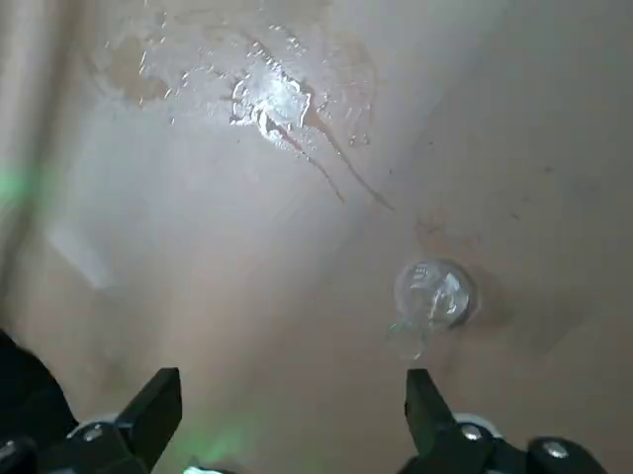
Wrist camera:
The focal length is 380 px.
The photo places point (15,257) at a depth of 84.0 centimetres.
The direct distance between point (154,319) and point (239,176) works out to 32.5 centimetres.
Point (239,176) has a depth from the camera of 55.5 centimetres.
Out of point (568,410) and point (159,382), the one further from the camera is point (568,410).
